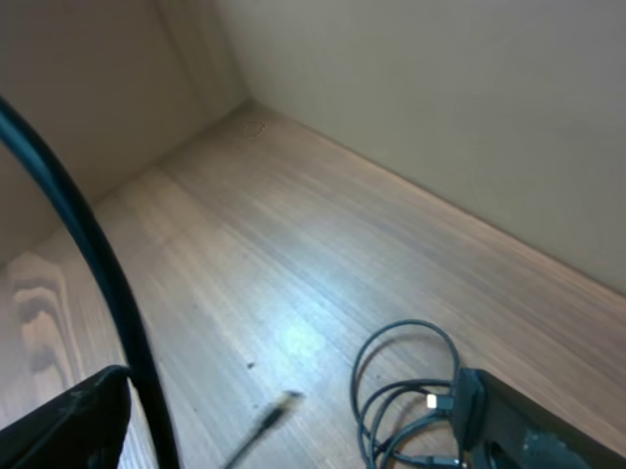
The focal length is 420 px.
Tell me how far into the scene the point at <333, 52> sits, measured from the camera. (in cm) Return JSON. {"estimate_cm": 64.5}
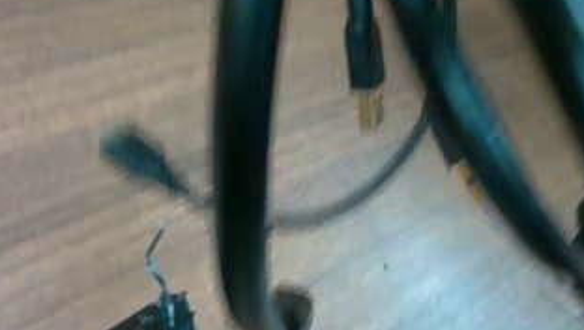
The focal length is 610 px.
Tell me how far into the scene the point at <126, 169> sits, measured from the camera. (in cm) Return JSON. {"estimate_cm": 39.6}
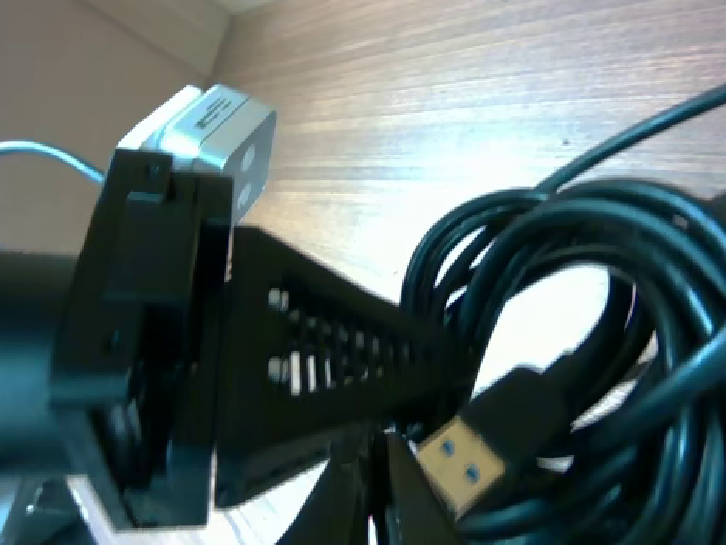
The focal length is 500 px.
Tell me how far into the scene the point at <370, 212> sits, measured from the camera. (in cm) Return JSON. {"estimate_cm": 47.4}
